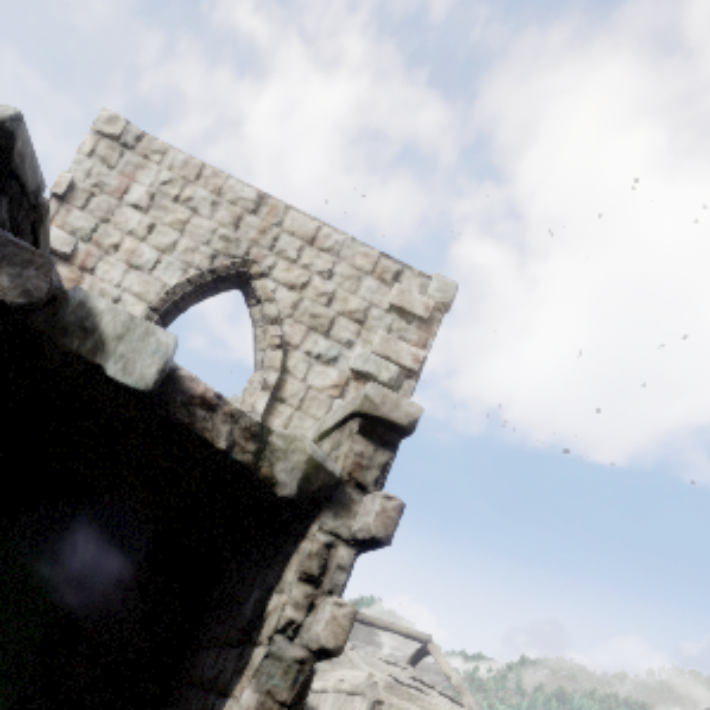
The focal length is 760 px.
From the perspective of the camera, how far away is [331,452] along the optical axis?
20.3ft

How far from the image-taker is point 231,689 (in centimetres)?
524

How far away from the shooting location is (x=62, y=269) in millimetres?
10534

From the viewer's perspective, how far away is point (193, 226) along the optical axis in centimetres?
1148

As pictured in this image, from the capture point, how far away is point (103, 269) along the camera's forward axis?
10744 millimetres

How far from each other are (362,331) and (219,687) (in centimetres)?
689

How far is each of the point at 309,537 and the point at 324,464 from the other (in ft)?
1.79

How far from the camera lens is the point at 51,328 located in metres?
4.61

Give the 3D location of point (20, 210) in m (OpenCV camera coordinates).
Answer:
(-2.29, -0.99, 5.09)

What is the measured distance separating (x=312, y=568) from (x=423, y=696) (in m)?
22.6

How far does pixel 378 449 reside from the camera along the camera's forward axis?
5888mm

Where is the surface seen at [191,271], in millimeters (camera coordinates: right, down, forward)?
(-2445, -1178, 11194)

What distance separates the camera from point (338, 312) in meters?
11.8

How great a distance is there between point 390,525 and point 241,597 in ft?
7.02

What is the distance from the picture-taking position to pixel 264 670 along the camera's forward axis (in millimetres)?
5040

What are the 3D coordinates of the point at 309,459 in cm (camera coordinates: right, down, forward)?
(-35, 76, 545)

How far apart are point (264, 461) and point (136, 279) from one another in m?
6.22
